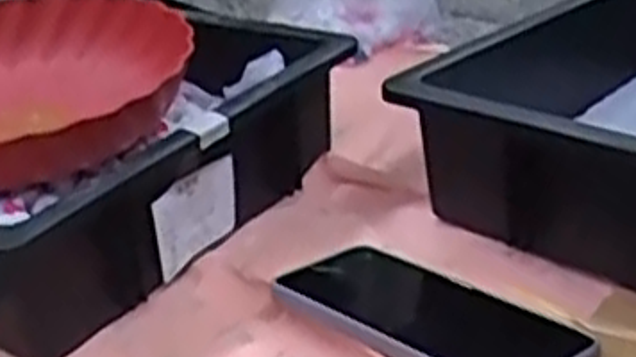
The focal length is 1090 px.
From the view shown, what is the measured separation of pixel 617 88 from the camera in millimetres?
825

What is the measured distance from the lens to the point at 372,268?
2.034ft

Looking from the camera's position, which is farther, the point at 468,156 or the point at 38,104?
the point at 38,104

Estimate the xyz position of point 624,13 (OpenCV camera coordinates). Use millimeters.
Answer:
(223, -120, 803)

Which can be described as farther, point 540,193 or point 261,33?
point 261,33

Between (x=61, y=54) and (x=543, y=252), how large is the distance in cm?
40.1

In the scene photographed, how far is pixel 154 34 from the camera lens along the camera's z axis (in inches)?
31.32

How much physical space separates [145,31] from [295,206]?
0.626 feet

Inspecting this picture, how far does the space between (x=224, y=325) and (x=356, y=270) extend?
0.083 meters

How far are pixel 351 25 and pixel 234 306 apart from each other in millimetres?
419

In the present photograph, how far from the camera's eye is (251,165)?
68.0cm

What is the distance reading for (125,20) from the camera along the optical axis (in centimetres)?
80.5

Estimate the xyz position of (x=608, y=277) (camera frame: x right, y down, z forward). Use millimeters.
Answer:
(157, 54, 596)

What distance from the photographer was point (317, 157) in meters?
0.729

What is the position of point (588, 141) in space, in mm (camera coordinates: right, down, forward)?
(134, -18, 545)

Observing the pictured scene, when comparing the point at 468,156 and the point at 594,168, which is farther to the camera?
the point at 468,156

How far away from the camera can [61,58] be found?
0.817 metres

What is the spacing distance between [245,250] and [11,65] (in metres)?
0.274

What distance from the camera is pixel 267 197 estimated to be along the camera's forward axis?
708mm

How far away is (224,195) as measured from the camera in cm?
66.5

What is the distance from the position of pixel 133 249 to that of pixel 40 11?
0.293 m

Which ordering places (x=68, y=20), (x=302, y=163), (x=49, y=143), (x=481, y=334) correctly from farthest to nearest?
(x=68, y=20)
(x=302, y=163)
(x=49, y=143)
(x=481, y=334)

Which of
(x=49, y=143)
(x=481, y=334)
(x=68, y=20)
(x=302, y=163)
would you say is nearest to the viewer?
(x=481, y=334)
